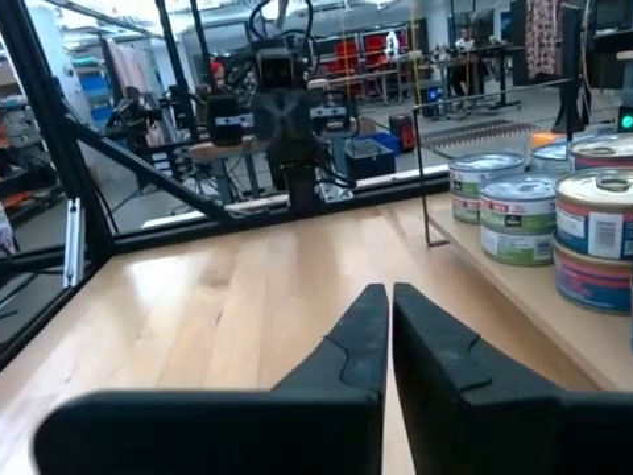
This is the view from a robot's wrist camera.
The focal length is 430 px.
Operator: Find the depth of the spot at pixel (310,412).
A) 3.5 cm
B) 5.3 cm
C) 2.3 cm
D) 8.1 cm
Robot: A
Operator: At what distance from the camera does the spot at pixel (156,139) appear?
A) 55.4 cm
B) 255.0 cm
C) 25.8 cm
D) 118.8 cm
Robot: B
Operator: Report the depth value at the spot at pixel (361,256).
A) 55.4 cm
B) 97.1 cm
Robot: A
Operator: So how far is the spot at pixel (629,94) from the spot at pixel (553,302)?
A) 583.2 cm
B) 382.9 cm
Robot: B
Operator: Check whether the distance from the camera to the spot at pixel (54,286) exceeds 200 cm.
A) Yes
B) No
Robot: B
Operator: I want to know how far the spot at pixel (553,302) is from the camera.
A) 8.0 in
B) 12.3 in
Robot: B
